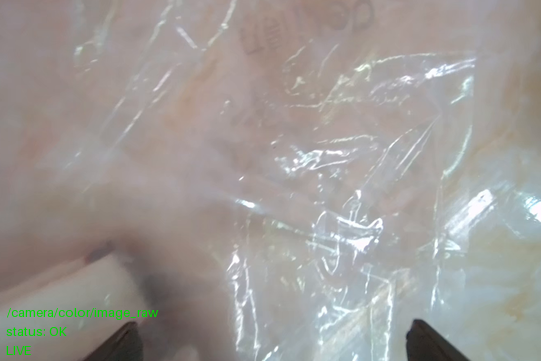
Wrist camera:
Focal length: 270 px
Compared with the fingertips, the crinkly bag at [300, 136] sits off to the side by 15mm right.
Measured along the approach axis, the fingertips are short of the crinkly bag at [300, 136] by 68mm.
